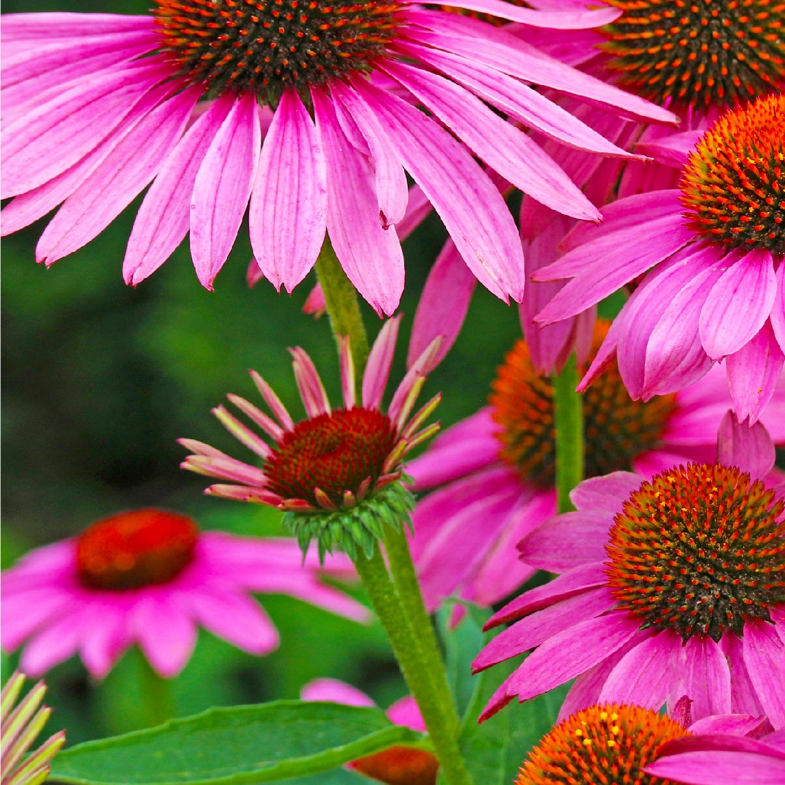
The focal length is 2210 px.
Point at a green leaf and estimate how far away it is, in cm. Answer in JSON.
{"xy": [230, 746], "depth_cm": 35.2}
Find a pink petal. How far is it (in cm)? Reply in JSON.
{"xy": [356, 216], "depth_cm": 32.2}
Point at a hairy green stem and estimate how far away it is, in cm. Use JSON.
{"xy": [427, 670], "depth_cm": 34.8}
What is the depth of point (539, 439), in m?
0.424
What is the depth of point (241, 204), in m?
0.319
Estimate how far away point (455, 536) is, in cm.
41.4
